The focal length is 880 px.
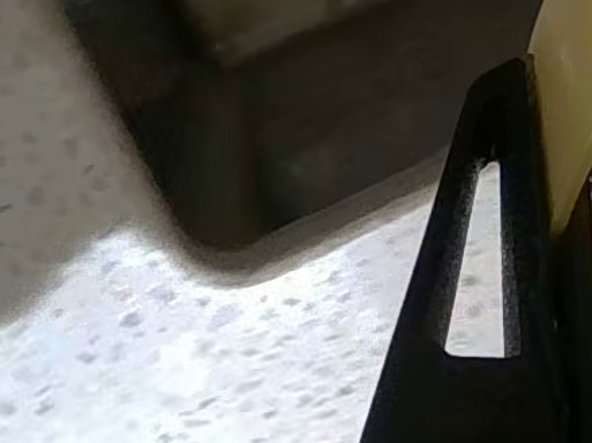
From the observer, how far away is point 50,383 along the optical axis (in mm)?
222

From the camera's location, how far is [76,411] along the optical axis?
0.224m

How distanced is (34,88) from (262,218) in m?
0.067

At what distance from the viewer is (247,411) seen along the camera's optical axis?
0.231 m

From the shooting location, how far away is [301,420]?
235mm

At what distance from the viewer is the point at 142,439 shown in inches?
9.00

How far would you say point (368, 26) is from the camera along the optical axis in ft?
1.250

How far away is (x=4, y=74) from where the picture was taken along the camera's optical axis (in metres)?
0.198

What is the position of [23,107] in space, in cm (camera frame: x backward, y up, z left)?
(-20.0, 2.5, 5.8)

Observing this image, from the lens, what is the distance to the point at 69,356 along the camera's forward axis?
0.221 metres

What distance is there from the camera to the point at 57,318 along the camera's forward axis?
8.59 inches

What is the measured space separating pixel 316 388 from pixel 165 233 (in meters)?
0.057

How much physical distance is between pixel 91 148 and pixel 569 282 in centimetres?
13.8

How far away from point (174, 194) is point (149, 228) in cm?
1.3

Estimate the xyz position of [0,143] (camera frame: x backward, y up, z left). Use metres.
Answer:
(-0.202, 0.017, 0.063)

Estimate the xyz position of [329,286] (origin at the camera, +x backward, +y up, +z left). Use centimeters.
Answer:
(-22.6, -1.6, -0.9)
